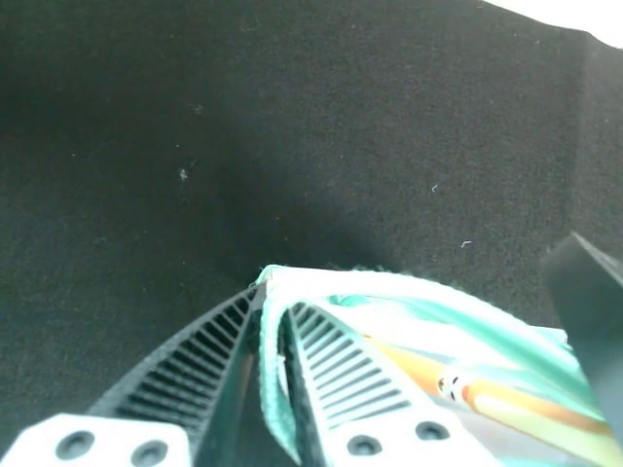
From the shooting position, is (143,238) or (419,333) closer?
(419,333)

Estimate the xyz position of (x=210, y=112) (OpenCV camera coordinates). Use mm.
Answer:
(-48, -61, 238)

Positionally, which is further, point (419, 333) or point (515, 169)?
point (515, 169)

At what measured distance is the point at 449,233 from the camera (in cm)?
26.8

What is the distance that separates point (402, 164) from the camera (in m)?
0.26

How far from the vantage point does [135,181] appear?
23.4 centimetres

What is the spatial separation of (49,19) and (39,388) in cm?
19.0

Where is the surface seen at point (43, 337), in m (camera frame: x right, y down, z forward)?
(-0.135, 0.058, 0.234)

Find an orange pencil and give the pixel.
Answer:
(458, 384)

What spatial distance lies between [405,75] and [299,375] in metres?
0.20

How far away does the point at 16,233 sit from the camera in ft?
0.74

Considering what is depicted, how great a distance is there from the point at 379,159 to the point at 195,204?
0.11 m

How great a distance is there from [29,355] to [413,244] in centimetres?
21.9

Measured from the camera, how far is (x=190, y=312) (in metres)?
0.24

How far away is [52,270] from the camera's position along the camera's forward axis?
0.761ft

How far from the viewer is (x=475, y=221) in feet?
0.89

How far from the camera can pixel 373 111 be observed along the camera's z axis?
0.25m
